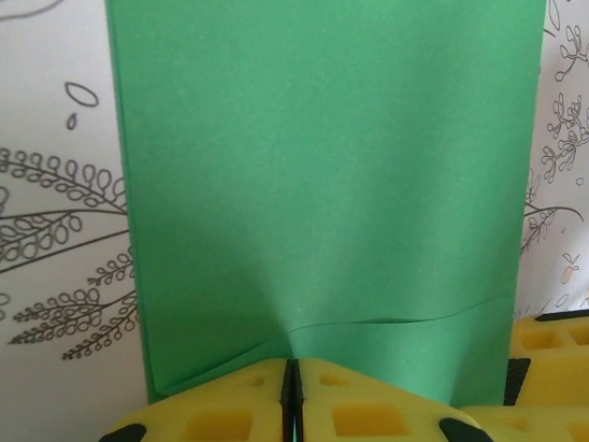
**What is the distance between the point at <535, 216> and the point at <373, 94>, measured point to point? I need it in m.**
about 0.096 m

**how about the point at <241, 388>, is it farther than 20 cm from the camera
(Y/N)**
N

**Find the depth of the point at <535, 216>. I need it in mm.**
about 149 mm

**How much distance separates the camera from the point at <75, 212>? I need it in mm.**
about 61 mm

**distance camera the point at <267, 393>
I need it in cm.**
about 7.3 cm

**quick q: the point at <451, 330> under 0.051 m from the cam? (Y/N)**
N

